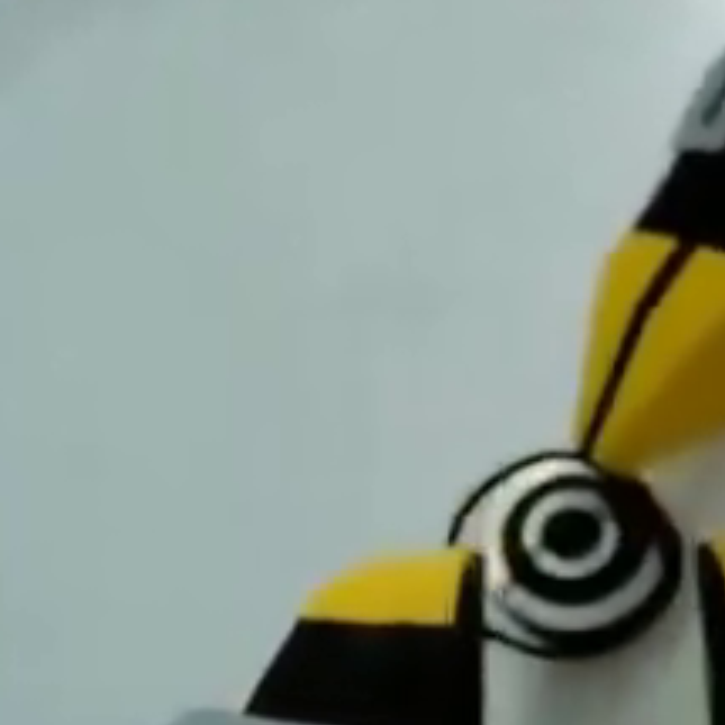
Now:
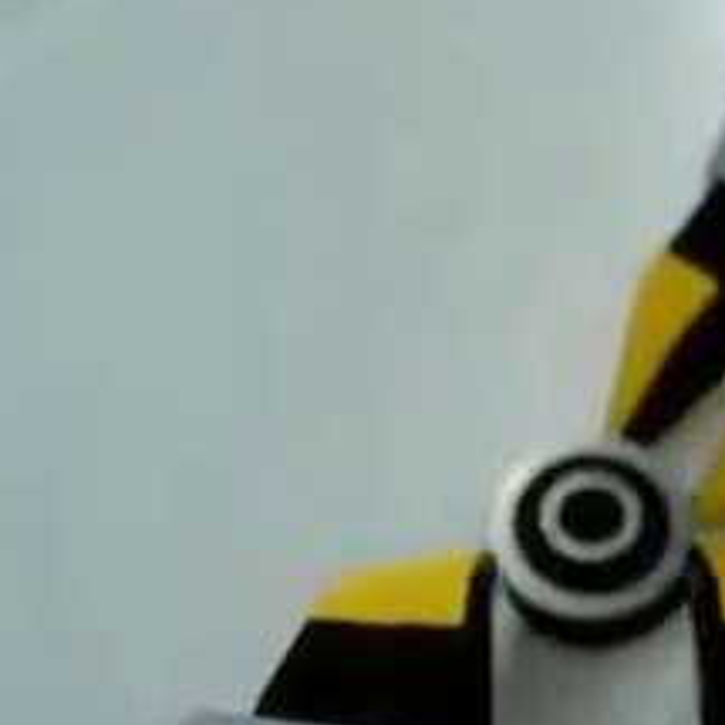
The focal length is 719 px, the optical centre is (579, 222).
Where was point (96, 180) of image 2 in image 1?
[90, 246]
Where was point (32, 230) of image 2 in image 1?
[36, 304]
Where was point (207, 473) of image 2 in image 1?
[218, 520]
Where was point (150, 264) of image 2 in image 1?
[147, 324]
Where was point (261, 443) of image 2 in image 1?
[264, 486]
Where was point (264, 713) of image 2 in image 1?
on the gripper
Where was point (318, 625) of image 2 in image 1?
on the gripper
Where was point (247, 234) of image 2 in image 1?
[234, 283]
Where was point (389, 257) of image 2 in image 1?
[367, 291]
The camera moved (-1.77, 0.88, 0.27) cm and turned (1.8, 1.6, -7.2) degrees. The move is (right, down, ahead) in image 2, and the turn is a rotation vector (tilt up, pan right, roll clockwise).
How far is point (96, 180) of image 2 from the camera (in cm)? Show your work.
Same point in image 1: (90, 246)
Lens distortion: too large to triangulate
Depth ≈ 24.7 cm
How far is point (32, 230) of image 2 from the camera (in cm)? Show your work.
Same point in image 1: (36, 304)
Lens distortion: too large to triangulate
Depth ≈ 22.5 cm
